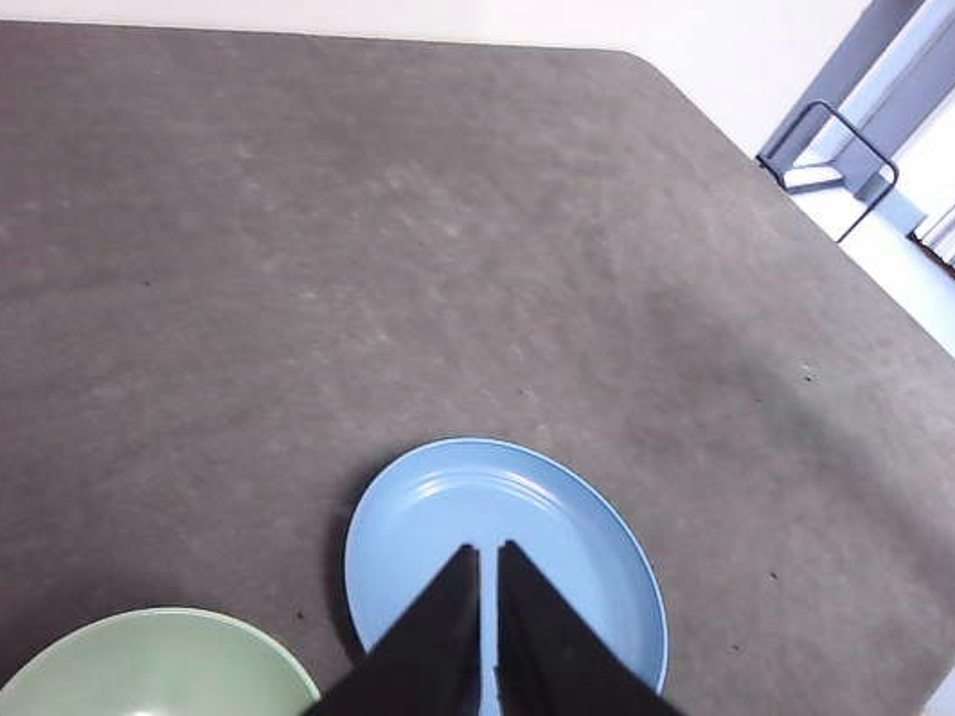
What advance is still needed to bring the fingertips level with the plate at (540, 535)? 34 cm.
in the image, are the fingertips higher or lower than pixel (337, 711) The fingertips are higher in the image.
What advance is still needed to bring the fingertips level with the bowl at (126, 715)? 18 cm.
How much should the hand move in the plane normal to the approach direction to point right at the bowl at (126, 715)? You'd move 16 cm to the left and 20 cm down.
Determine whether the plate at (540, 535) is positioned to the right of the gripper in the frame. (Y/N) Y
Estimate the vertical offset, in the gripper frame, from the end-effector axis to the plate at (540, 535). Move 21 cm down.
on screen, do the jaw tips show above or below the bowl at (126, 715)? The jaw tips appear above the bowl at (126, 715) in the shot.
